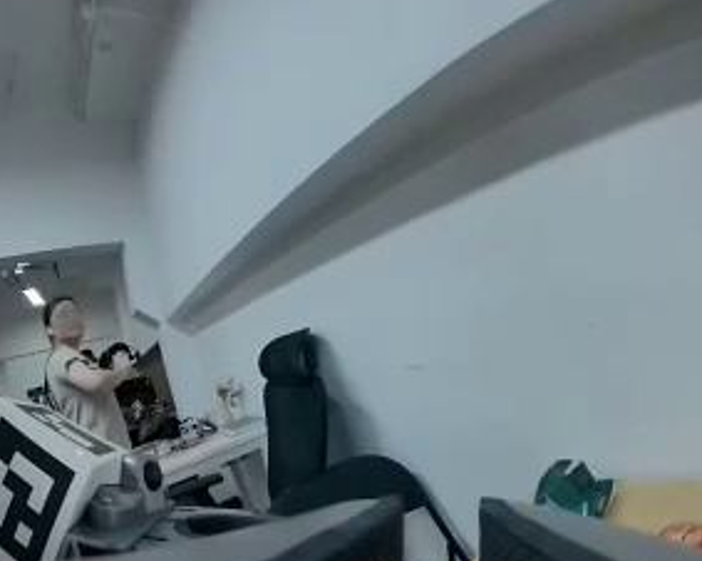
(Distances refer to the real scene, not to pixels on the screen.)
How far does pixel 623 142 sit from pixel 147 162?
3.058 metres

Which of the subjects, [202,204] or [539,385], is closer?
[539,385]

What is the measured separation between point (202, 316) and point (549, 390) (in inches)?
88.93

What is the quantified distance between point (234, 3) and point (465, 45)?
119.1cm

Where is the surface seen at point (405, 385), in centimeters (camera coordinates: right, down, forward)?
(13.9, 27.9, 95.7)

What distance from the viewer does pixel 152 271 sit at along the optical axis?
2.931 metres

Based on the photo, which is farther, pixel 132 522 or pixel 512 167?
pixel 512 167

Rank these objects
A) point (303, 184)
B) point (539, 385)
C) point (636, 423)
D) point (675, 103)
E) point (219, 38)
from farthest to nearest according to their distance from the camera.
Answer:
1. point (219, 38)
2. point (303, 184)
3. point (539, 385)
4. point (636, 423)
5. point (675, 103)

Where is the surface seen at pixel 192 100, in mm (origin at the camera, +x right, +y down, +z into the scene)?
(-765, -843, 1697)

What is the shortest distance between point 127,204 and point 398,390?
2.911m

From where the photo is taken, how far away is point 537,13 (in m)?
0.433

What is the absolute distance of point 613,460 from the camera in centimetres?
52.3

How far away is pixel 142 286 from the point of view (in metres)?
2.870

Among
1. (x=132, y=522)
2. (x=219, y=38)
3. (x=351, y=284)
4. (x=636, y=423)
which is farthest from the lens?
(x=219, y=38)

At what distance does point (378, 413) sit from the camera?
106.6cm

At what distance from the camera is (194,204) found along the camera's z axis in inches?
68.62

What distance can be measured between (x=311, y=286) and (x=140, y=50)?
243.0 cm

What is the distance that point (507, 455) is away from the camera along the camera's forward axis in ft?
2.345

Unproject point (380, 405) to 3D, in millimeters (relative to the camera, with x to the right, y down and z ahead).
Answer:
(80, 365, 1055)

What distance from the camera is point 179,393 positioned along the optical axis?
2.853 m

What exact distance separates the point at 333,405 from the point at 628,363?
3.198 feet

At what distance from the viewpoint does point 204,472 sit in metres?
1.558
